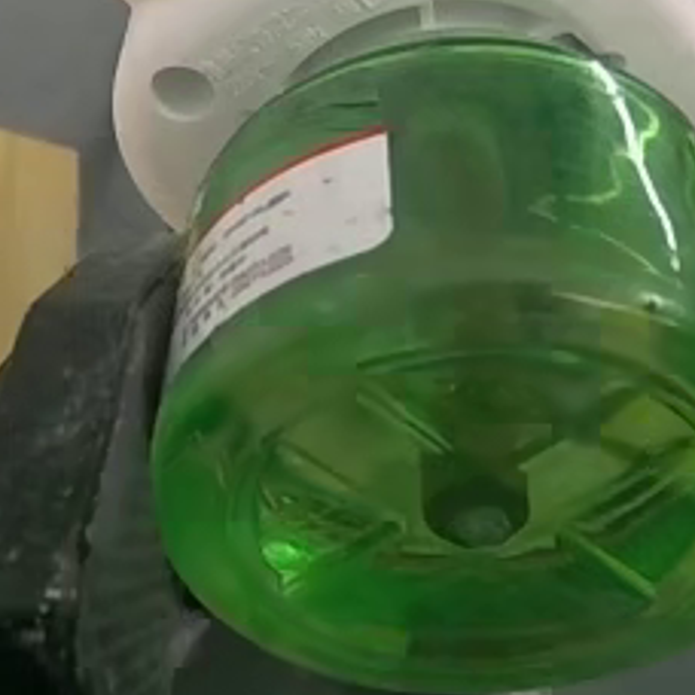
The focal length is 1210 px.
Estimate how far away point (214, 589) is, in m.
0.080
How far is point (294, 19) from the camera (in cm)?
10.0
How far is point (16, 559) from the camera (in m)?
0.060
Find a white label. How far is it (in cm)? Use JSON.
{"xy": [318, 211], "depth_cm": 7.4}
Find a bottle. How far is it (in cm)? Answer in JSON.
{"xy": [489, 446], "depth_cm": 7.1}
